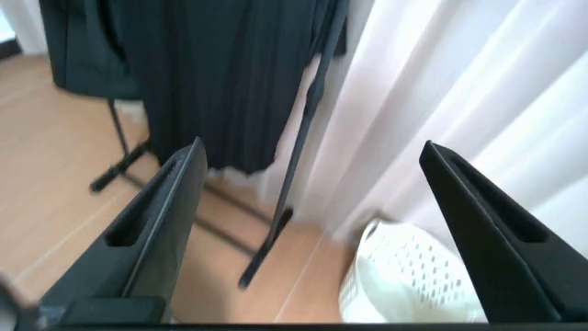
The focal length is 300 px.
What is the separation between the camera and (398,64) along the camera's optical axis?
28.88 inches

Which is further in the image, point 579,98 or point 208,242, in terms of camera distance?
point 208,242

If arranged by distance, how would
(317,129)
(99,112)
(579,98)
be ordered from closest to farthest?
(579,98) < (317,129) < (99,112)

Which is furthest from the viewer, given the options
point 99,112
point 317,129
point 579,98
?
point 99,112

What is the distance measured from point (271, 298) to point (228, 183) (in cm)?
51.6

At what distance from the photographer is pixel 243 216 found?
4.085 ft

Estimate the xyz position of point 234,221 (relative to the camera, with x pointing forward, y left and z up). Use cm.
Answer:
(122.1, 23.0, -24.3)

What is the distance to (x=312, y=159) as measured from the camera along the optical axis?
113.0 cm

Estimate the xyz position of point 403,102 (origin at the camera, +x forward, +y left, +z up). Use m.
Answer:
(0.800, -0.306, 0.160)

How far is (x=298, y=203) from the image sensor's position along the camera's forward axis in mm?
1324

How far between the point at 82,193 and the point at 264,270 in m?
0.739

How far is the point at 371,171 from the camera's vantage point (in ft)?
3.362

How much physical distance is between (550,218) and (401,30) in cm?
65.9

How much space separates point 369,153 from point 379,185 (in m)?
0.136

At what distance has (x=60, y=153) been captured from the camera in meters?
1.173

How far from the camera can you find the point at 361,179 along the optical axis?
1080 mm

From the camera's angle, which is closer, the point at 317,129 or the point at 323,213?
the point at 317,129

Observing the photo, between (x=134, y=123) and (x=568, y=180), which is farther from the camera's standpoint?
(x=134, y=123)

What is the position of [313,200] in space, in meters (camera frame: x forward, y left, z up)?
(1.318, -0.102, -0.172)

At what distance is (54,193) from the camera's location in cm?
107.2

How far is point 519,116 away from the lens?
2.194 ft

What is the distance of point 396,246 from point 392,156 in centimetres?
50.9

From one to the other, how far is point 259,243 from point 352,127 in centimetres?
59.6
